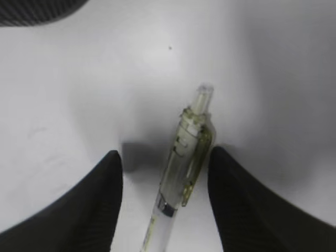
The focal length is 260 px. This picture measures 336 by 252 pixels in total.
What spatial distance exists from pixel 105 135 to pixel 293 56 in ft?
0.264

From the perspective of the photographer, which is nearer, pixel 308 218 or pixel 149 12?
pixel 308 218

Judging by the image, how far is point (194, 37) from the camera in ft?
0.310

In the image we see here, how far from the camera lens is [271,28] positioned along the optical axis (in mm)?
90

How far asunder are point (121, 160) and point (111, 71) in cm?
3.9

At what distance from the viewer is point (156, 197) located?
0.122 m

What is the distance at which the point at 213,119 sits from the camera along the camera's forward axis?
0.342ft

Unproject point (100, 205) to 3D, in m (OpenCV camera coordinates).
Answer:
(-0.023, 0.029, 0.085)

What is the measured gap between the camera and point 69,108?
11.1 centimetres

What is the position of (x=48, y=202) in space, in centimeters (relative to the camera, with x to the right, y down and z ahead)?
(-6.1, 4.3, 13.1)

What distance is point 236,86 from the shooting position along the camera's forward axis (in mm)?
98

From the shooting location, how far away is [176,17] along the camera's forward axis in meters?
0.093

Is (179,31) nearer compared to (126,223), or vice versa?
(179,31)

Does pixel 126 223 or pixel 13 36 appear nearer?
pixel 13 36

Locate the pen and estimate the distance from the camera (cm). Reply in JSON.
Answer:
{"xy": [185, 158], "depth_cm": 11.0}

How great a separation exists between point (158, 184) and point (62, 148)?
0.154 feet

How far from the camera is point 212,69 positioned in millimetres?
97

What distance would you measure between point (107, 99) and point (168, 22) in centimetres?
3.9
